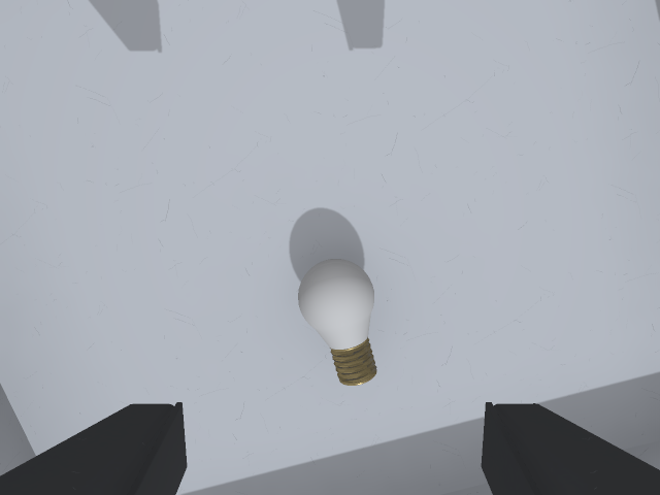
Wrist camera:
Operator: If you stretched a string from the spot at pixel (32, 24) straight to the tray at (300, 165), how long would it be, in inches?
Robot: 3 inches
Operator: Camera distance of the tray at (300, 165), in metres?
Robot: 0.16 metres
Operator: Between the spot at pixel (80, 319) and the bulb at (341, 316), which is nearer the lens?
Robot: the bulb at (341, 316)
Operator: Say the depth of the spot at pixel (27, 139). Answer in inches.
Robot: 6 inches
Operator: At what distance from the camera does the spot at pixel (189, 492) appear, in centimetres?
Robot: 19 centimetres
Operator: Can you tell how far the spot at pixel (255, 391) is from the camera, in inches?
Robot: 7 inches
